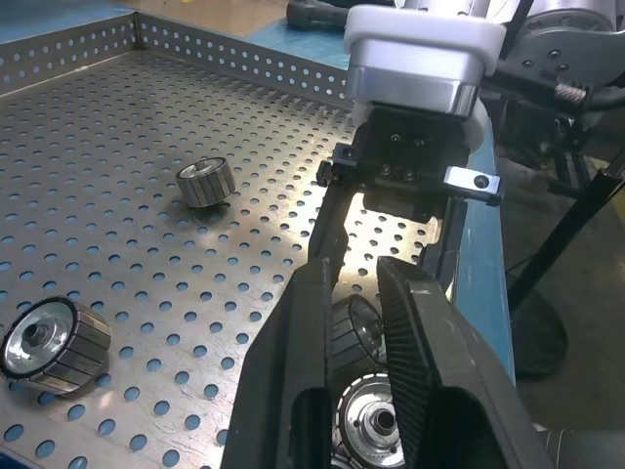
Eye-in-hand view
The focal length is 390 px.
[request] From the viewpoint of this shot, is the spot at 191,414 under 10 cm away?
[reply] Nope
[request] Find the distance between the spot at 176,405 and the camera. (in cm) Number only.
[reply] 16.2
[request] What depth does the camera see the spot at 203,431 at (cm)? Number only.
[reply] 15.6
